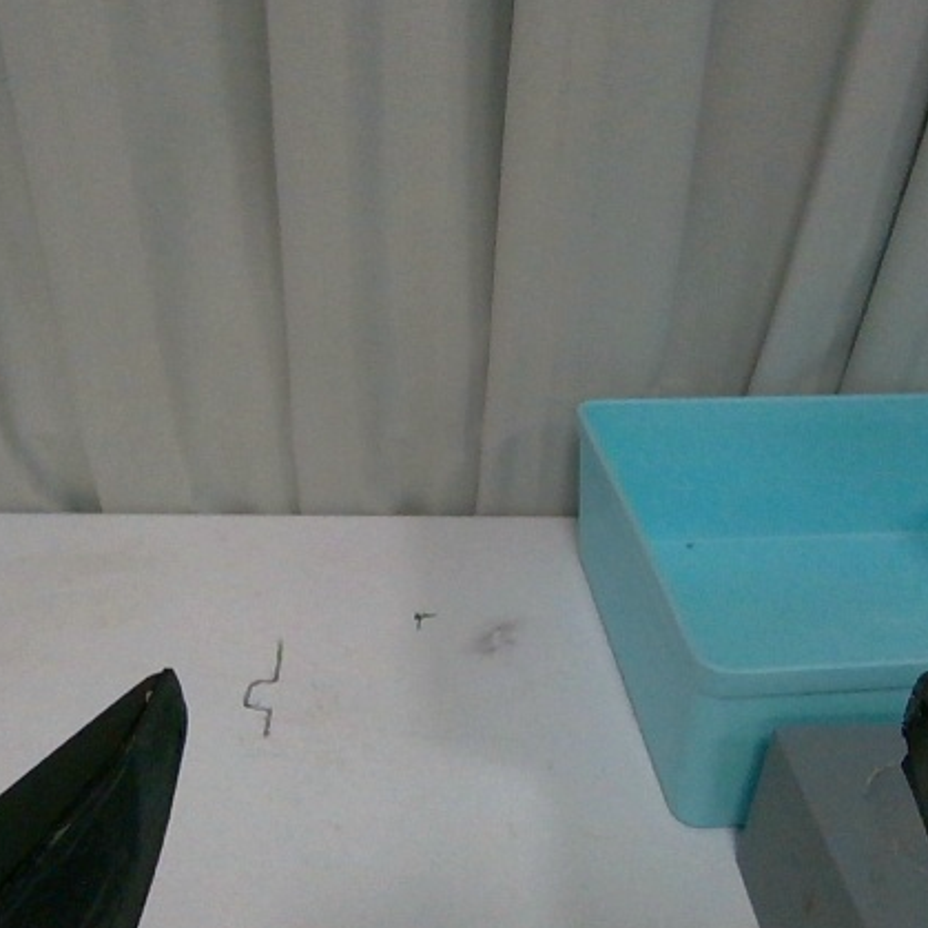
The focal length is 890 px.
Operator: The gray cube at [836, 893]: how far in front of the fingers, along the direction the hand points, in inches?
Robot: 4.2 inches.
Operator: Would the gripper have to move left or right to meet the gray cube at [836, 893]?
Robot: Right.
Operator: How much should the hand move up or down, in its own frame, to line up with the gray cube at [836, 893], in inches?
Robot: Down: 7.4 inches.
